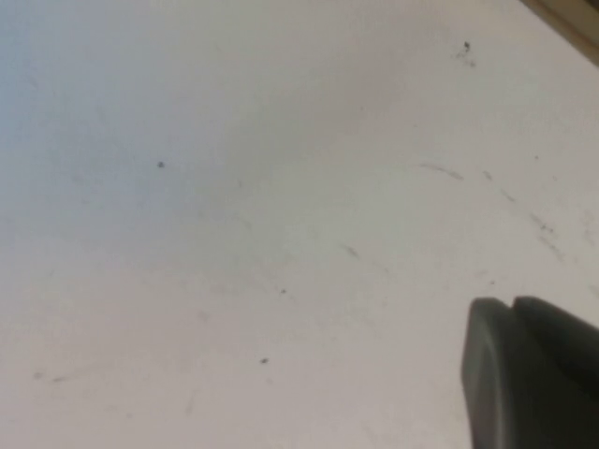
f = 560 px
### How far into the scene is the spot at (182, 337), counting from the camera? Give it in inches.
12.0 in

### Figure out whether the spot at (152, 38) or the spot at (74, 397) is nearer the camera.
the spot at (74, 397)

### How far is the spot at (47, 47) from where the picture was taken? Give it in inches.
13.7 in

